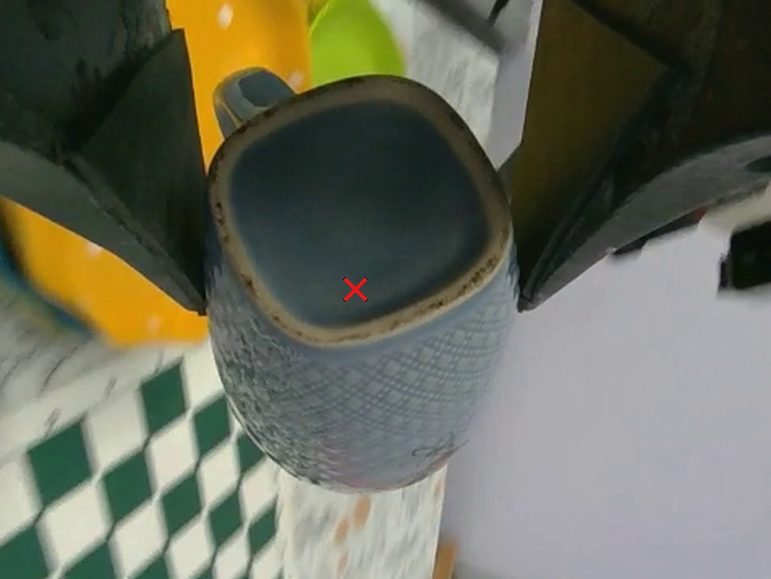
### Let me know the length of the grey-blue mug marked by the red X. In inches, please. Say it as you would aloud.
three inches

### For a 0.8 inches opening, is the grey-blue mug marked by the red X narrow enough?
no

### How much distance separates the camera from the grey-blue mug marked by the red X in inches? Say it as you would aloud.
four inches

